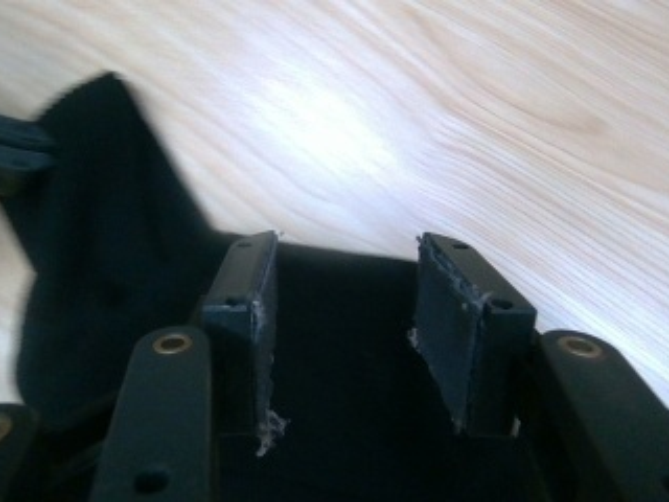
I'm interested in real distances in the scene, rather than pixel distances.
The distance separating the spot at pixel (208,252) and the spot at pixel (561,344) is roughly 13.7 centimeters.
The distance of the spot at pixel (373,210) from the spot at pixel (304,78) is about 7.0 centimeters.
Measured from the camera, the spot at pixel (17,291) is 17.7 centimeters away.
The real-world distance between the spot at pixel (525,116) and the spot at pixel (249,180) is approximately 11.9 centimeters.
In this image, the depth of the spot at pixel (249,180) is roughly 18.9 centimeters.
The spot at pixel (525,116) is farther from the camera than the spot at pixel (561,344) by 12.5 centimeters.
